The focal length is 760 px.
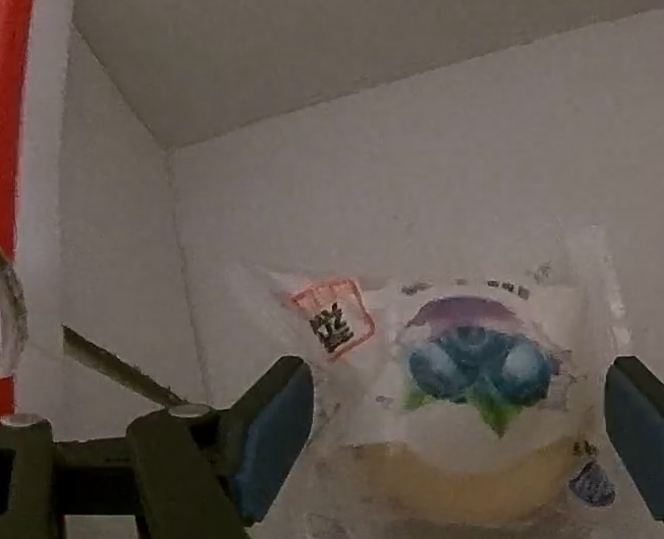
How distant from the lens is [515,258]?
0.21m

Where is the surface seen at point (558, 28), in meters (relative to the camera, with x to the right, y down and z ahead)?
(0.073, -0.079, 0.232)

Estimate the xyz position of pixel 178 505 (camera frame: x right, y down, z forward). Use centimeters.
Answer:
(-1.8, 2.6, 8.1)

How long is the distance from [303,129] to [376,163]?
2.8cm

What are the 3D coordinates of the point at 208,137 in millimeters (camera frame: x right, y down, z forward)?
(-42, -43, 249)

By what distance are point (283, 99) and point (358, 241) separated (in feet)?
0.18

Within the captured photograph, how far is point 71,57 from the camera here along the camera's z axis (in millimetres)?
190

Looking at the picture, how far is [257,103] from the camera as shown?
0.24 meters

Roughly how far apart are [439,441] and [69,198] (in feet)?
0.32

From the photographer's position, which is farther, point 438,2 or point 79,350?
point 438,2

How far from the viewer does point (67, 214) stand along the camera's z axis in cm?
16.6

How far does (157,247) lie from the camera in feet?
0.71

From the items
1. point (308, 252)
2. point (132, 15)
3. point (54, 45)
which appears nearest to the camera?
point (54, 45)

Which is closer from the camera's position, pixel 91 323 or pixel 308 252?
pixel 91 323

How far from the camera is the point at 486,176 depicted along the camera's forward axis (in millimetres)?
219

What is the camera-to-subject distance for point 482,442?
129mm

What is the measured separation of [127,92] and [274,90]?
0.155ft

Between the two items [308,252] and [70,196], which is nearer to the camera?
[70,196]

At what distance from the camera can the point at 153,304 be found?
7.83 inches

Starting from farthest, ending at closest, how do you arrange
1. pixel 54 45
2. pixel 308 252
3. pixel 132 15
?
pixel 308 252 > pixel 132 15 > pixel 54 45

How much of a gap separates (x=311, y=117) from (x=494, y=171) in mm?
63

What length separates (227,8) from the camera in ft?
0.68
